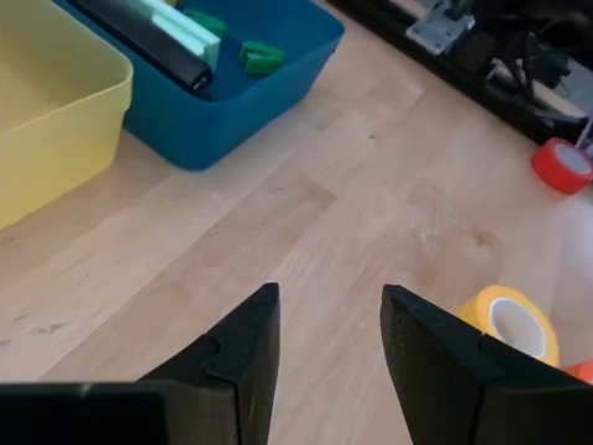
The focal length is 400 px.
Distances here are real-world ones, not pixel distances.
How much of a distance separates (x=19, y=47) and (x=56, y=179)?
11.5 centimetres

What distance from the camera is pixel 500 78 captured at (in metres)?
0.502

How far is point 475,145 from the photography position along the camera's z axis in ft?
1.393

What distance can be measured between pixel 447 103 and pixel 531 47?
0.122m

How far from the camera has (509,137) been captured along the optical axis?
461mm

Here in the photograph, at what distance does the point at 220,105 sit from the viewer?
22.4 centimetres

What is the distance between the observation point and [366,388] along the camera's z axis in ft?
0.734

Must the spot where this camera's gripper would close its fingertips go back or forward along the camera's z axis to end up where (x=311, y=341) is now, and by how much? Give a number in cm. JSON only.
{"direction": "forward", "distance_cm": 12.1}

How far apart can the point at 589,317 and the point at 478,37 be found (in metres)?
0.324

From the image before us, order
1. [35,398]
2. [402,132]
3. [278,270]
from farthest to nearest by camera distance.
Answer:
1. [402,132]
2. [278,270]
3. [35,398]

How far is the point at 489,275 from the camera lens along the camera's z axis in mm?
315

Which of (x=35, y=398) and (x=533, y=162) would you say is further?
(x=533, y=162)

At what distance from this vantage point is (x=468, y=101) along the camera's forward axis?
0.480 metres

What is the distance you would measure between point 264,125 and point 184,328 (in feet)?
0.586

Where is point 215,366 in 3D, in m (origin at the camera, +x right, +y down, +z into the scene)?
(-0.013, 0.023, 0.062)

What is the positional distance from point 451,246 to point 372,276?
86 millimetres

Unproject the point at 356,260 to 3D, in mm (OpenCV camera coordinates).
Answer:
(41, 26, 277)

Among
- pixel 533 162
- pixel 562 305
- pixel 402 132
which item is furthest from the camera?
pixel 533 162

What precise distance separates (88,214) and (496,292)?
26.2 cm

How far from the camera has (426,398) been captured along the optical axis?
0.248 feet

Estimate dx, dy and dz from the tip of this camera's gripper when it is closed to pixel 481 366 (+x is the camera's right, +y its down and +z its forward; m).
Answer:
(0.020, 0.002, -0.048)

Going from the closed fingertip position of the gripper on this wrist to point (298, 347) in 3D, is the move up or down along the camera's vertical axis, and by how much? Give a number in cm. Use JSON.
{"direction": "down", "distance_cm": 5.0}

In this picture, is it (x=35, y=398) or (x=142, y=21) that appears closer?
(x=35, y=398)

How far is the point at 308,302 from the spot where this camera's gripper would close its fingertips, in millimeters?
138

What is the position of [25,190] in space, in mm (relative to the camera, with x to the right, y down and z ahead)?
(-138, -16, 199)

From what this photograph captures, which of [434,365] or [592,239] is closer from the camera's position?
[434,365]

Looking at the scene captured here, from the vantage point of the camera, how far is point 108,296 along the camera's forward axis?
0.674 feet
